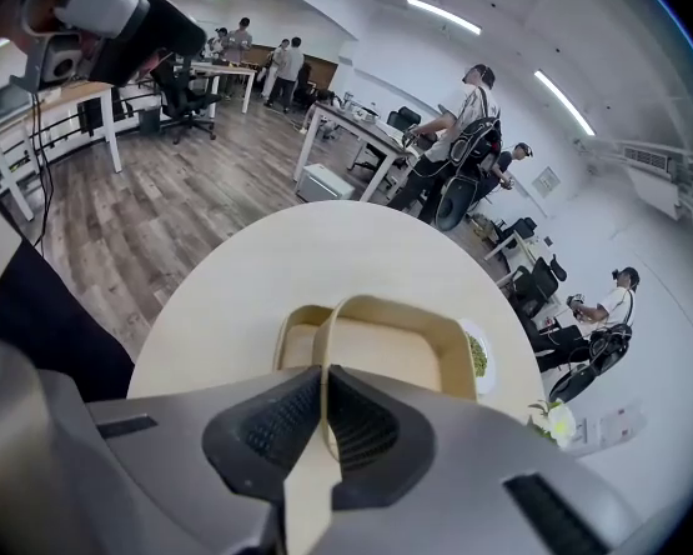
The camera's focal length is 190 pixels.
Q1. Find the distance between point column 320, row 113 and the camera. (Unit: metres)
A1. 1.21 metres

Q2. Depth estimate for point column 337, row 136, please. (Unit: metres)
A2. 3.26 metres

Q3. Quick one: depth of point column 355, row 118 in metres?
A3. 1.27 metres

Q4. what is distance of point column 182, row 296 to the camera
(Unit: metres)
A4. 0.17 metres

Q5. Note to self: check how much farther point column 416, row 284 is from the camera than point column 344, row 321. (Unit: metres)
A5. 0.22 metres

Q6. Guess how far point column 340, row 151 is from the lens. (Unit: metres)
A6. 2.78 metres

